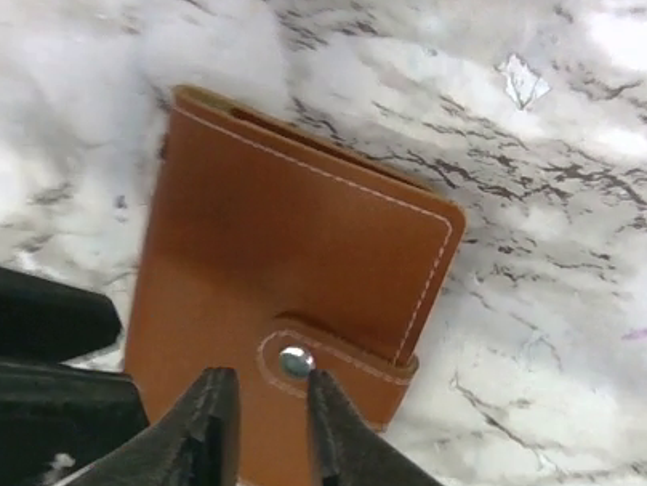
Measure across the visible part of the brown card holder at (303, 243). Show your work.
Actual span ≈ 7.9 cm
Opposite edges: (142, 253), (415, 369)
Span in the image = sqrt((415 - 142)^2 + (369 - 253)^2) = 297 px
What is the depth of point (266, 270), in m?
0.177
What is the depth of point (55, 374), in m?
0.116
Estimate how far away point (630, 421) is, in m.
0.173
